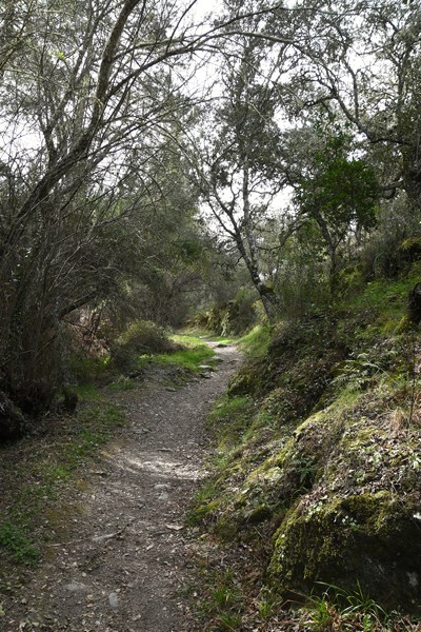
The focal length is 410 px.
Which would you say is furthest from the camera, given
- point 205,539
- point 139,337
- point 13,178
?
point 139,337

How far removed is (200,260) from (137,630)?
13883mm

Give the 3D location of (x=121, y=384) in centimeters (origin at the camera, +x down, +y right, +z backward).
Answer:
(186, -240, -1110)

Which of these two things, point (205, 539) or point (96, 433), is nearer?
point (205, 539)

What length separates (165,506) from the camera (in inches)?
206

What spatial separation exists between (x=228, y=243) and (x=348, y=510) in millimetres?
14687

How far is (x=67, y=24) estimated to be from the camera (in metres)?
5.84

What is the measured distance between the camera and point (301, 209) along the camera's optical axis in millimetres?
10805

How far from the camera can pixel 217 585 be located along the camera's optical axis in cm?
359

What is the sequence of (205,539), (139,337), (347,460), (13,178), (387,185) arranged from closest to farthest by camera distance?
(347,460) → (205,539) → (13,178) → (387,185) → (139,337)

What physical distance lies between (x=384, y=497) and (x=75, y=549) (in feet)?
10.1

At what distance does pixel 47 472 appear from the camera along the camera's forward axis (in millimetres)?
5473

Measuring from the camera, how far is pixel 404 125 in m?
9.93

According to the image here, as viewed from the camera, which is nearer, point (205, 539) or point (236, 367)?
point (205, 539)

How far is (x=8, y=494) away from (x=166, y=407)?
547 centimetres

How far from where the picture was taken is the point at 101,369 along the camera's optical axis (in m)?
12.2

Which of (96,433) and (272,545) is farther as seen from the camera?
(96,433)

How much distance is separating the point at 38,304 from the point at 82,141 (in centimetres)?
288

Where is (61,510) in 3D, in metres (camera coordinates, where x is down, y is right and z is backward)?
(2.24, -1.72, -4.74)

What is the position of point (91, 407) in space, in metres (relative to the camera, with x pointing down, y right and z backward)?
(1.98, -2.60, -8.95)

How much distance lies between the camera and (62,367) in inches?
307

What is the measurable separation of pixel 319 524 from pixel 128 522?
2.56 meters

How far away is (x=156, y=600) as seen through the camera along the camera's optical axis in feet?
11.6
